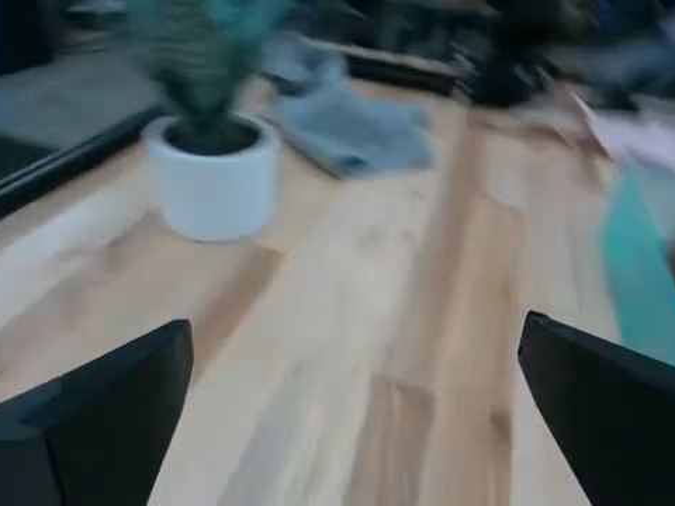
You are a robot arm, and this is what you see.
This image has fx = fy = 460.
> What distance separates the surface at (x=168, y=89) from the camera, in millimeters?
301 mm.
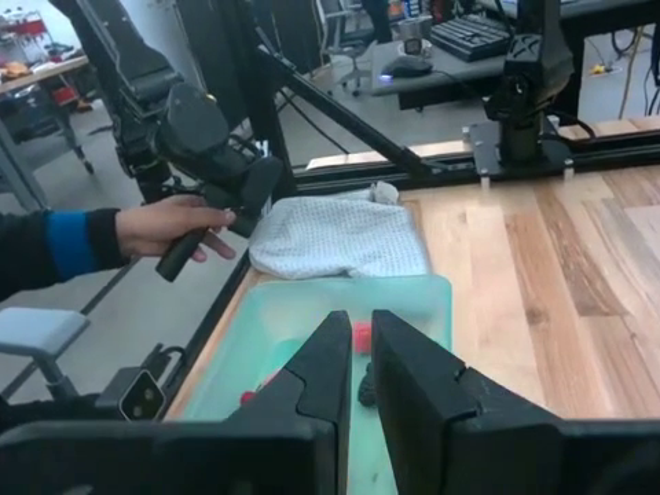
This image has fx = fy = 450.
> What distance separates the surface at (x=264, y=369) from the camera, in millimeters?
428 mm.
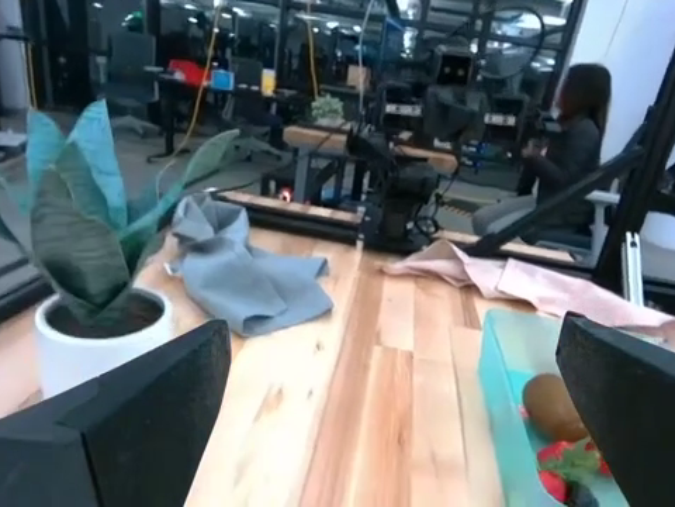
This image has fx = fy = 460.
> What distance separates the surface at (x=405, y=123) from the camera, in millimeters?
590 mm.
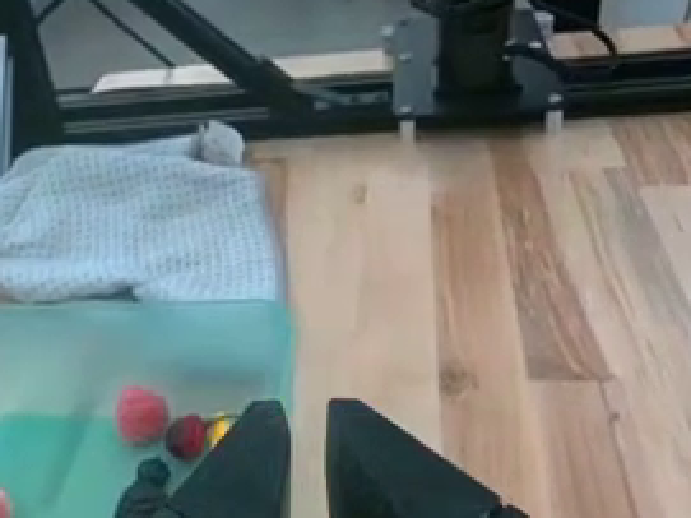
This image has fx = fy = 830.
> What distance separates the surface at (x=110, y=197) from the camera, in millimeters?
569 mm.
